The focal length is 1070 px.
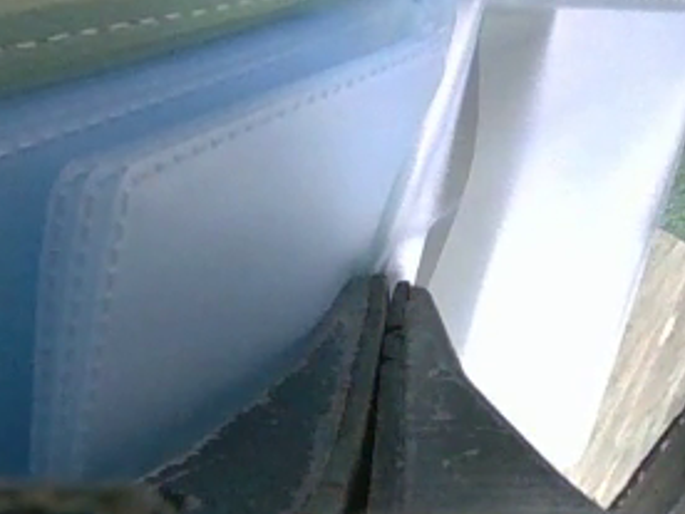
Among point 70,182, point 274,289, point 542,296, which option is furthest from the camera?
point 542,296

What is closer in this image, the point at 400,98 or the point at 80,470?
the point at 80,470

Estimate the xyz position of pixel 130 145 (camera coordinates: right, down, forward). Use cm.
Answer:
(-1.7, -0.9, 8.6)

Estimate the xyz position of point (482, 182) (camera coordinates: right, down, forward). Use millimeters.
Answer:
(20, -11, 149)

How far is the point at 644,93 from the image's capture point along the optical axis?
0.158m

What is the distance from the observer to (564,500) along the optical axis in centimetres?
7.8

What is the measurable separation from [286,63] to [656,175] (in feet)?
0.291

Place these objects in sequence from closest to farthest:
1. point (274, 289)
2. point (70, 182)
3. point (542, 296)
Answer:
point (70, 182) → point (274, 289) → point (542, 296)

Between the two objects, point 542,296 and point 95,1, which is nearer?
point 95,1

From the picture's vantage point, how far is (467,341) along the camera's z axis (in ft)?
0.538

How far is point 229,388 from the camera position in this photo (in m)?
0.110

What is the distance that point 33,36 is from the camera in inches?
3.42

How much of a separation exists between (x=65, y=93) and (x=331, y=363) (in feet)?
0.129

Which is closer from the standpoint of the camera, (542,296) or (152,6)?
(152,6)

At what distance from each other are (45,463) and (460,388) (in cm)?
3.7

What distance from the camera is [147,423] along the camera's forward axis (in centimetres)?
9.9

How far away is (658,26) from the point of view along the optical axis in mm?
151

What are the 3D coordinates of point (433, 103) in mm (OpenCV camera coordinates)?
(11, -19, 127)

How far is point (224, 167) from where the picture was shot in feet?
0.308

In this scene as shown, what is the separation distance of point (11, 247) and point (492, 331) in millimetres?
99

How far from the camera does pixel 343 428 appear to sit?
94mm
